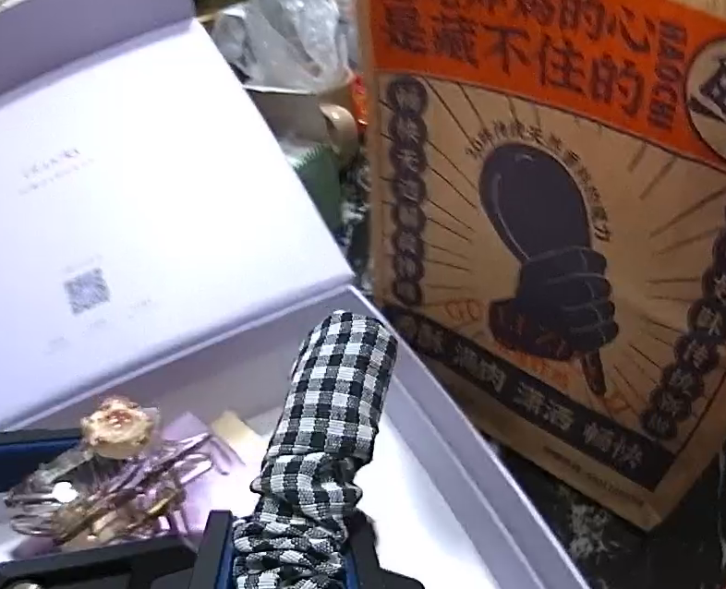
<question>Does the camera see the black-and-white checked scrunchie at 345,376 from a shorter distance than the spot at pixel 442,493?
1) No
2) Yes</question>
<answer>2</answer>
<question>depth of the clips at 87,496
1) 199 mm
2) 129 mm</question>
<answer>2</answer>
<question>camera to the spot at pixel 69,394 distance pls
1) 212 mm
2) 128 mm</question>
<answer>1</answer>
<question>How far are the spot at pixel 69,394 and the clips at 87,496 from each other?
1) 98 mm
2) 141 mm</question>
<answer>1</answer>
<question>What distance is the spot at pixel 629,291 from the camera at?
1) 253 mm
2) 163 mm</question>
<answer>2</answer>
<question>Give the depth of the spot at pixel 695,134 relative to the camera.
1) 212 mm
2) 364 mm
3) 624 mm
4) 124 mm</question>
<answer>4</answer>
